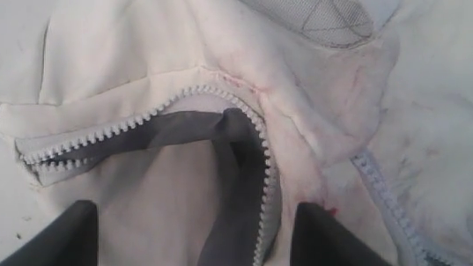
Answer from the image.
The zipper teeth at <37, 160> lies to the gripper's left.
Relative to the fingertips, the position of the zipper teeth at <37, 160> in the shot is higher.
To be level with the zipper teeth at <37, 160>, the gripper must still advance 5cm.
